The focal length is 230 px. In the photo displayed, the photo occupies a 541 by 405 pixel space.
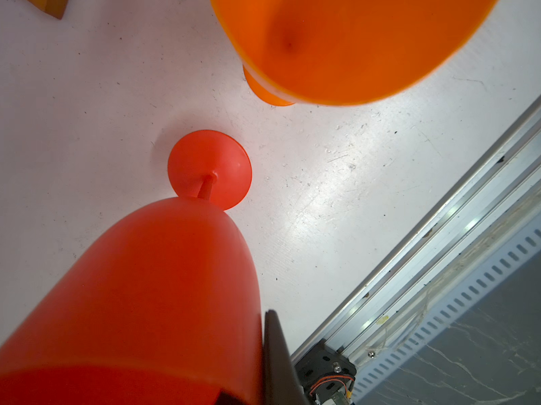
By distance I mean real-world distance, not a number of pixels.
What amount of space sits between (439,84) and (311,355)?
33.2cm

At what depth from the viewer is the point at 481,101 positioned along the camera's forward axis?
0.755 feet

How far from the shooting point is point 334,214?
262 mm

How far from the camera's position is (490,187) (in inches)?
10.20

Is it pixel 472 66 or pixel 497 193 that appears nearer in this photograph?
pixel 472 66

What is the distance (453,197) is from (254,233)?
221mm

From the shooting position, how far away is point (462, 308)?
1.010 ft

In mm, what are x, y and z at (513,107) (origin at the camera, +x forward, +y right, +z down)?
(233, 232, -86)

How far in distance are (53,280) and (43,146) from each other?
16.4 cm

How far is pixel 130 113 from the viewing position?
216 millimetres

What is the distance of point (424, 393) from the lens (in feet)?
1.157

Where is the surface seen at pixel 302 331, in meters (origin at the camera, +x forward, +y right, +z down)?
(0.316, 0.042, 0.165)

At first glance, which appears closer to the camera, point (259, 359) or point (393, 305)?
point (259, 359)

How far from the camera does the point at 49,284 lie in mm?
277

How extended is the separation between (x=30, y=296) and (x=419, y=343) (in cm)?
52.6

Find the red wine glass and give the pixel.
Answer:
[156,298]

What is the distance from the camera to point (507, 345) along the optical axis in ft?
1.074

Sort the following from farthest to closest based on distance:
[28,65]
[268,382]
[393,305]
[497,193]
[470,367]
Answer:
1. [470,367]
2. [393,305]
3. [497,193]
4. [28,65]
5. [268,382]
